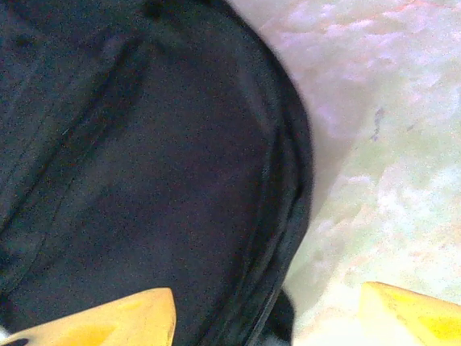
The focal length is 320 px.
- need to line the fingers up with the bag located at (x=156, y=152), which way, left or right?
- Left
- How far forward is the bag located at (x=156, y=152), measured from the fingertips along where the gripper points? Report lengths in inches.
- 6.5 in
